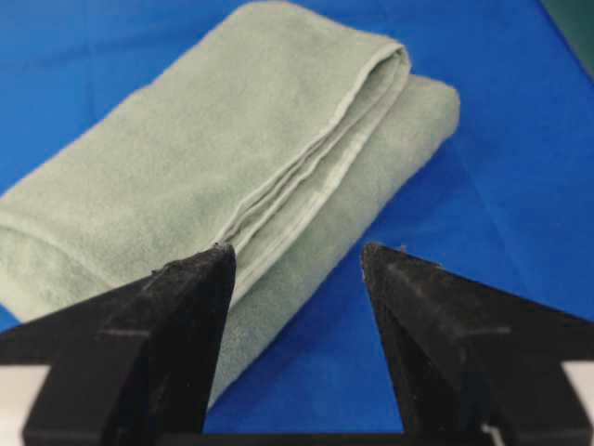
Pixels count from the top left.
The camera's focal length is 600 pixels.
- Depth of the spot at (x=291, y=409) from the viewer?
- Approximately 0.355 m.
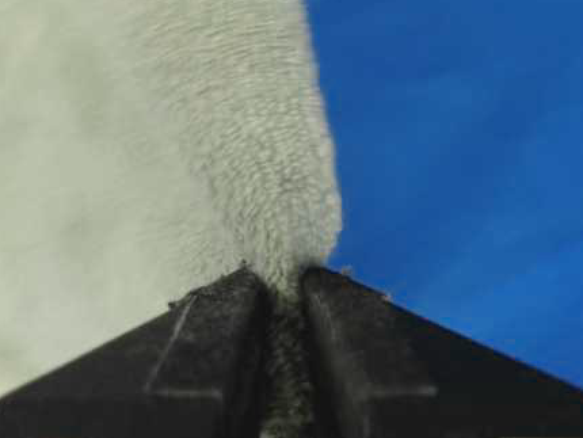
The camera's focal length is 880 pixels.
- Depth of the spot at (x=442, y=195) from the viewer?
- Approximately 0.451 m.
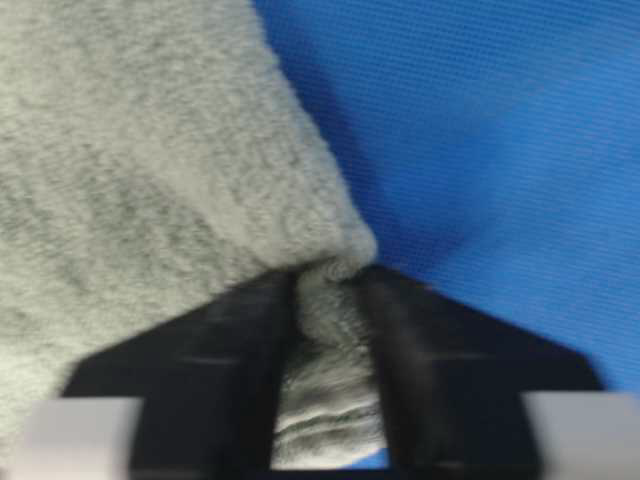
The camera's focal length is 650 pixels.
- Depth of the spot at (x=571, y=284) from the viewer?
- Approximately 0.152 m.
